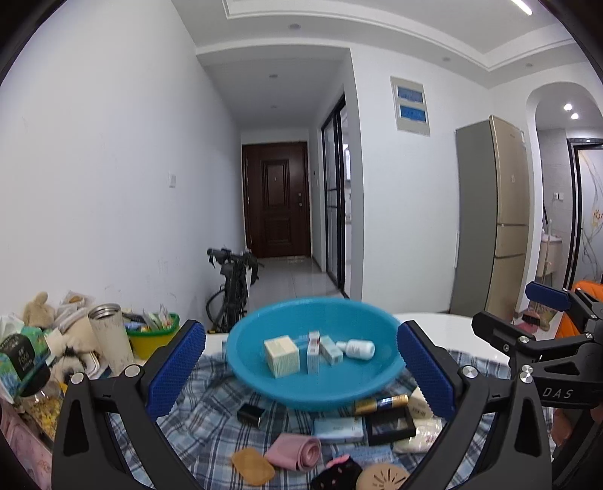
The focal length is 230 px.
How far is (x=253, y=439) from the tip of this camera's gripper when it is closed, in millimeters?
284

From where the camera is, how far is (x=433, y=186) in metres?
1.594

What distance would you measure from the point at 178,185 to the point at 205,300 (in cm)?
92.7

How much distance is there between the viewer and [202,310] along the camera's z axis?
5.388 ft

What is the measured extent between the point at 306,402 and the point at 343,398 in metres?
0.048

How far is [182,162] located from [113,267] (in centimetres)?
96.1

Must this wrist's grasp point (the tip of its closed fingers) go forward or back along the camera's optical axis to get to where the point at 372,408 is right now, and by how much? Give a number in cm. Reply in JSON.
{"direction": "forward", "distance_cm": 14.5}

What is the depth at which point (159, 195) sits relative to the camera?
104.6 cm

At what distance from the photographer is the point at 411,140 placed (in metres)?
1.502

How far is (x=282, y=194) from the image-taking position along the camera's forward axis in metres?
4.128

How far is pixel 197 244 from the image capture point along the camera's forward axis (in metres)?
1.654

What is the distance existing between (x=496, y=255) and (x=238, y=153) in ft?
12.308

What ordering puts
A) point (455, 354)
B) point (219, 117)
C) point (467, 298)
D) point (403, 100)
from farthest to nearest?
point (219, 117) > point (467, 298) > point (403, 100) > point (455, 354)

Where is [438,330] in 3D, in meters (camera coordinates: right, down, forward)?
(0.380, 0.211, 0.534)

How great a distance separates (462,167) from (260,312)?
1.971 meters

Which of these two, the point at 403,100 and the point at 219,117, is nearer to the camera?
the point at 403,100

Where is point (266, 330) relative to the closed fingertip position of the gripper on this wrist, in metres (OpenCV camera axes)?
(-0.078, 0.139, 0.371)

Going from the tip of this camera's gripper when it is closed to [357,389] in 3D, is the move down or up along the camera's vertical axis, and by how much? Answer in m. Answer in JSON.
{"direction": "down", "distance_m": 0.145}

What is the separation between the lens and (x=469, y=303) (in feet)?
5.128

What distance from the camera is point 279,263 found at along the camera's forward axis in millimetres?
4048

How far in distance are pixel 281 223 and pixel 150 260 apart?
3.365 metres

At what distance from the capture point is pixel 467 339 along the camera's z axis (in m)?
0.464

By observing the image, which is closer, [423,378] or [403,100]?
[423,378]

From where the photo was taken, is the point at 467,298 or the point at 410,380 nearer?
the point at 410,380

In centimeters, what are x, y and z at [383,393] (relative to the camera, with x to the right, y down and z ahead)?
(14.8, 25.1, 34.2)

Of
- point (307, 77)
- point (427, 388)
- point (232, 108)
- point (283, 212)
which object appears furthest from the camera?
point (283, 212)

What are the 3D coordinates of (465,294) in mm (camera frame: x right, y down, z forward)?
(1428, 350, 1619)
